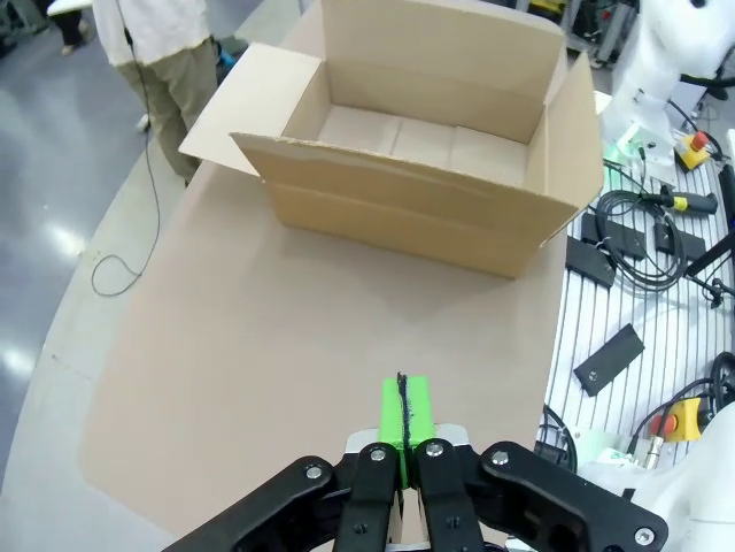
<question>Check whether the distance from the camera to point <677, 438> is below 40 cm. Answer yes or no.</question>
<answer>No</answer>
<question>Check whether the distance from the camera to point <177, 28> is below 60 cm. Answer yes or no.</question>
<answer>No</answer>
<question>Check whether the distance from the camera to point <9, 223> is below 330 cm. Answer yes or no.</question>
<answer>Yes</answer>
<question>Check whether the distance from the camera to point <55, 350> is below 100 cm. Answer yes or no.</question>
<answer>No</answer>
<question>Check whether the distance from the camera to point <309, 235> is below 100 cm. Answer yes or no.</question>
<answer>Yes</answer>
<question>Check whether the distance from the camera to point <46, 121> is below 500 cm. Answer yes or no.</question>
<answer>Yes</answer>
